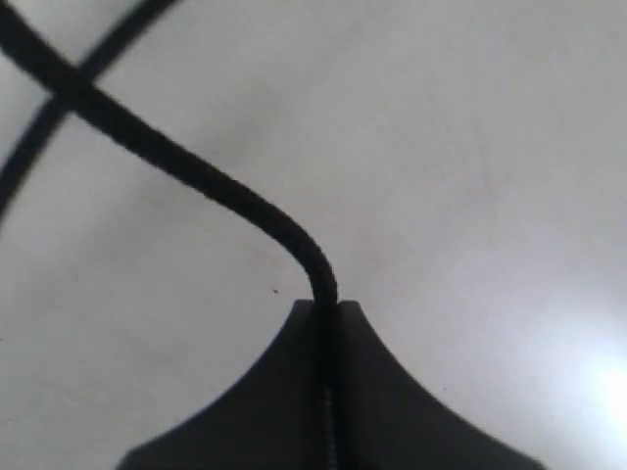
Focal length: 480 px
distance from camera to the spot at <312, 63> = 16.9 cm
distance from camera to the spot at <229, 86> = 16.1 cm
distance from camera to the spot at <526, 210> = 22.8 cm
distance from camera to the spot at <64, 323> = 16.4 cm
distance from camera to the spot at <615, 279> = 26.8 cm
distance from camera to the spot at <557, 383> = 27.6 cm
